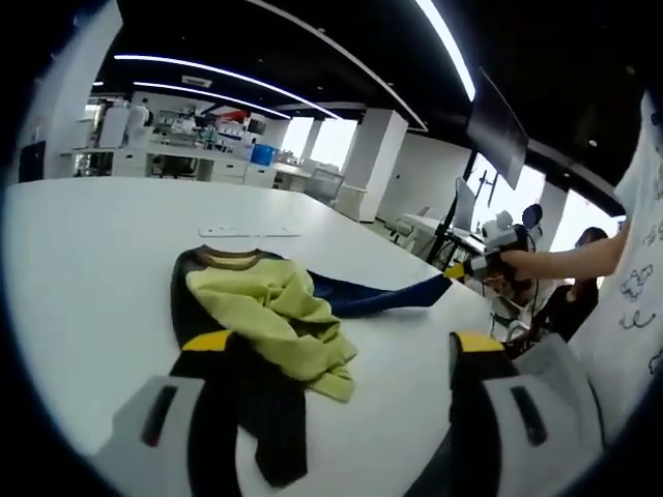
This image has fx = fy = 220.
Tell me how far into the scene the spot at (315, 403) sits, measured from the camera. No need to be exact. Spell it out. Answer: nineteen centimetres
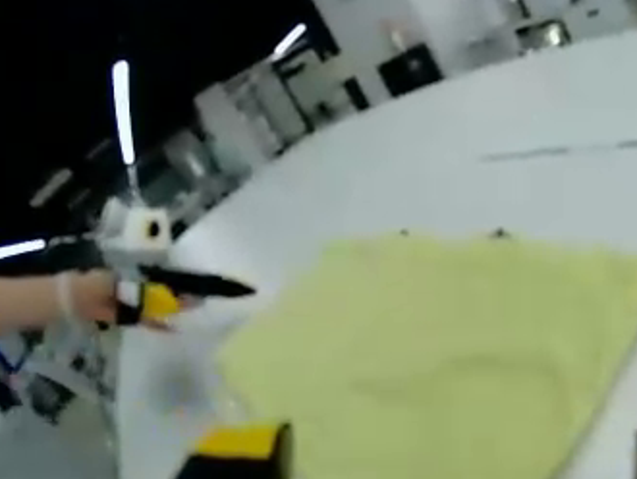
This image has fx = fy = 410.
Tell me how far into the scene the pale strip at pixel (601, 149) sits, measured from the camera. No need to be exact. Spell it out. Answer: thirty-one centimetres
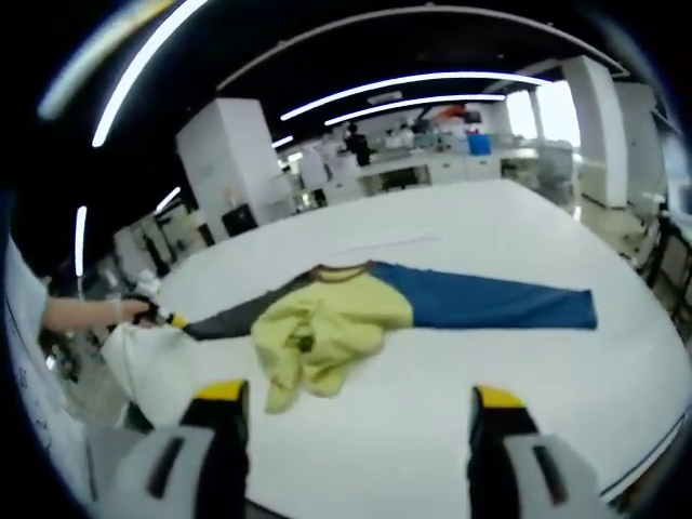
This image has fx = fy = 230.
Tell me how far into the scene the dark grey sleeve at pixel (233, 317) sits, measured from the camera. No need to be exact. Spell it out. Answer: forty-nine centimetres
